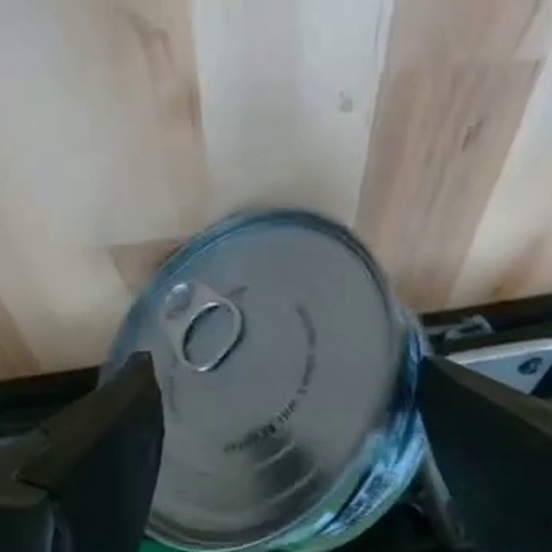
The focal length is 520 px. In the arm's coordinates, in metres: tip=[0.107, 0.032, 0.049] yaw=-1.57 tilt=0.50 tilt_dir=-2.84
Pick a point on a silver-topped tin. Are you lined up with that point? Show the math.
Silver-topped tin: pixel (267, 378)
Where the gripper would land: (261, 236)
Gap right in the image ≈ -0.005 m
Gap up in the image ≈ -0.014 m
Image right, in the arm's axes = (cos(yaw), sin(yaw)) = (cos(-1.57), sin(-1.57)) = (0.001, -1.000)
Image up, in the arm's axes = (-sin(yaw), cos(yaw)) = (1.000, 0.001)
Move = gap right * image right + gap up * image up = -0.005 * (0.001, -1.000) + (-0.014) * (1.000, 0.001) = (-0.014, 0.005) m
Target = tip + move = (0.107, 0.032) + (-0.014, 0.005) = (0.093, 0.037) m
Distance to move = sqrt((-0.014)^2 + 0.005^2) = 0.015 m
Lined up (within 0.02 m)? 0.015 < 0.02, so yes
